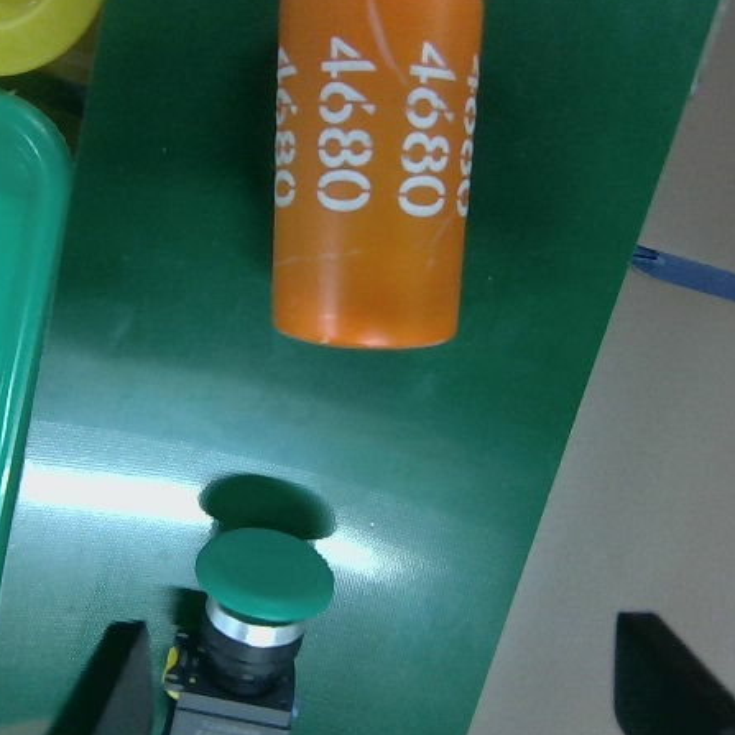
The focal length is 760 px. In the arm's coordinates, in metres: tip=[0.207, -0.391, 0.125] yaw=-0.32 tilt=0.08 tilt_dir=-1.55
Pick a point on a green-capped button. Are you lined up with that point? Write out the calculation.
Green-capped button: pixel (260, 573)
Spot straight below the gripper: (356, 521)
Error right in the image ≈ -0.026 m
Error up in the image ≈ -0.007 m
Image right, in the arm's axes = (cos(yaw), sin(yaw)) = (cos(-0.32), sin(-0.32)) = (0.949, -0.315)
Image up, in the arm's axes = (-sin(yaw), cos(yaw)) = (0.315, 0.949)
Move = error right × image right + error up × image up = -0.026 × (0.949, -0.315) + (-0.007) × (0.315, 0.949) = (-0.027, 0.002) m
Target = tip + move = (0.207, -0.391) + (-0.027, 0.002) = (0.180, -0.389) m
Length of the move = √((-0.027)² + 0.002²) = 0.027 m
Lined up (within 0.02 m)? 0.027 ≥ 0.02, so no
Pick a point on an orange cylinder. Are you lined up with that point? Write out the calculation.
Orange cylinder: pixel (380, 38)
Spot straight below the gripper: (356, 521)
Error right in the image ≈ 0.003 m
Error up in the image ≈ 0.120 m
Image right, in the arm's axes = (cos(yaw), sin(yaw)) = (cos(-0.32), sin(-0.32)) = (0.949, -0.315)
Image up, in the arm's axes = (-sin(yaw), cos(yaw)) = (0.315, 0.949)
Move = error right × image right + error up × image up = 0.003 × (0.949, -0.315) + 0.120 × (0.315, 0.949) = (0.041, 0.113) m
Target = tip + move = (0.207, -0.391) + (0.041, 0.113) = (0.248, -0.278) m
Length of the move = √(0.041² + 0.113²) = 0.120 m
Lined up (within 0.02 m)? 0.120 ≥ 0.02, so no
